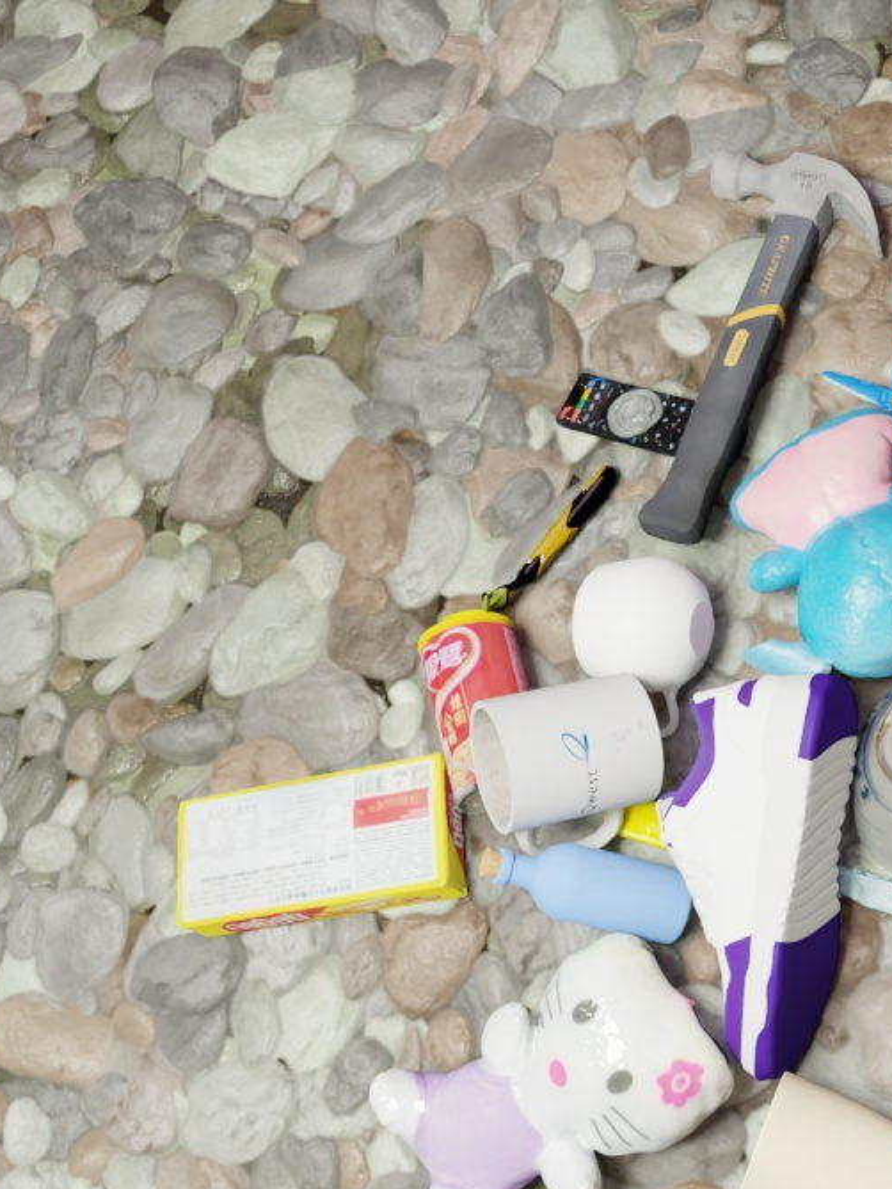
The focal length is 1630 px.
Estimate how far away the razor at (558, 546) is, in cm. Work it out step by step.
Edge pixels: (617, 471), (489, 611)
True span across the line of sight ≈ 13.3 cm
Span in the image = √((617 - 489)² + (611 - 471)²) = 190 px
Distance = focal length · true span / span in the image = 1630 · 13.3 / 190 = 114.1 cm
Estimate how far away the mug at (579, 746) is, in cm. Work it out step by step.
Edge pixels: (472, 769), (661, 730)
True span across the line of sight ≈ 12.1 cm
Span in the image = √((661 - 472)² + (769 - 730)²) = 193 px
Distance = focal length · true span / span in the image = 1630 · 12.1 / 193 = 102.2 cm
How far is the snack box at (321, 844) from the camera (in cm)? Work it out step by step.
Edge pixels: (177, 875), (456, 826)
True span across the line of sight ≈ 19.3 cm
Span in the image = √((456 - 177)² + (875 - 826)²) = 283 px
Distance = focal length · true span / span in the image = 1630 · 19.3 / 283 = 111.2 cm
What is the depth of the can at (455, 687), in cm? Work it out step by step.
Edge pixels: (431, 625), (473, 790)
True span across the line of sight ≈ 11.4 cm
Span in the image = √((473 - 431)² + (790 - 625)²) = 170 px
Distance = focal length · true span / span in the image = 1630 · 11.4 / 170 = 109.3 cm
